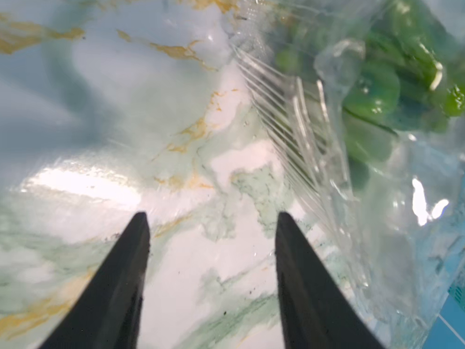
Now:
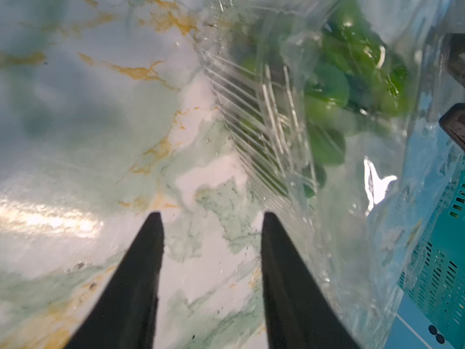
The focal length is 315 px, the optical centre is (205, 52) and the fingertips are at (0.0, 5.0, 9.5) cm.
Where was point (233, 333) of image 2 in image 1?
[265, 314]
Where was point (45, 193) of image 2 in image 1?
[84, 165]
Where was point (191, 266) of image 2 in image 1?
[225, 246]
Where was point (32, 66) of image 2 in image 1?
[71, 41]
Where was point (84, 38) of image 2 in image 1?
[122, 14]
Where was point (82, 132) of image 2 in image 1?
[119, 109]
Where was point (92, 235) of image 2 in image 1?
[128, 208]
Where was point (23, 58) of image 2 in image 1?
[62, 32]
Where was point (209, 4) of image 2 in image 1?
out of view
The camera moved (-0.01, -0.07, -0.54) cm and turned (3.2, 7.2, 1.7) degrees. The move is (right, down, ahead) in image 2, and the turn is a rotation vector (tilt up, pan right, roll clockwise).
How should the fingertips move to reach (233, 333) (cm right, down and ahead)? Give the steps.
Same point in image 1: (265, 314)
Lens distortion: small
Without the rotation = (265, 314) rotated by (-3.2, -7.2, -1.7) degrees = (235, 339)
Parallax in y = 339 - 333 = 6 px, too small to triangulate
Depth ≈ 21.1 cm
Right of the camera ≈ 1.9 cm
Down from the camera ≈ 17.7 cm
From the fingertips = (right, down, depth) - fingertips = (1.9, 17.7, 21.1) - (0.0, 5.0, 9.5) = (1.9, 12.7, 11.6) cm
Between the fingers? no
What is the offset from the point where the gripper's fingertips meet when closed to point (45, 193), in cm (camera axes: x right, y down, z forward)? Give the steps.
Same point in image 1: (84, 165)
Lens distortion: small, but non-square pixels can throw off triangulation
Depth ≈ 10.6 cm
Right of the camera ≈ -5.4 cm
Down from the camera ≈ 4.5 cm
From the fingertips = (right, down, depth) - fingertips = (-5.4, 4.5, 10.6) - (0.0, 5.0, 9.5) = (-5.4, -0.5, 1.1) cm
Between the fingers? no
